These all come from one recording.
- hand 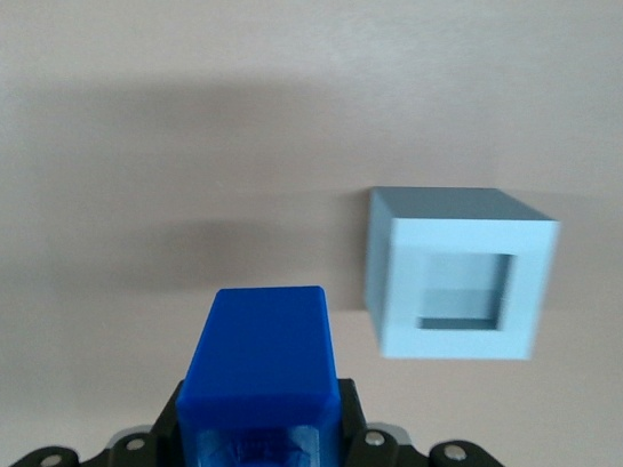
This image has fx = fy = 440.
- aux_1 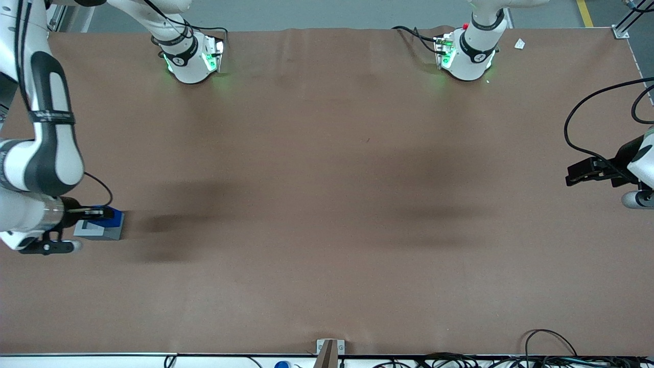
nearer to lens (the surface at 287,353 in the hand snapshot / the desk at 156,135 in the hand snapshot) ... surface at 287,353 in the hand snapshot
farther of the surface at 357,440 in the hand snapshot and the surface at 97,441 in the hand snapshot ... surface at 97,441 in the hand snapshot
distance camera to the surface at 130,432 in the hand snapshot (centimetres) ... 11.0
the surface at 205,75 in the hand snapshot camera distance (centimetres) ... 29.2
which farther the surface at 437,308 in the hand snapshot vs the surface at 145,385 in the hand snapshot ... surface at 145,385 in the hand snapshot
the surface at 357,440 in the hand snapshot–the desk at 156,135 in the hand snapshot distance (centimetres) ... 26.0
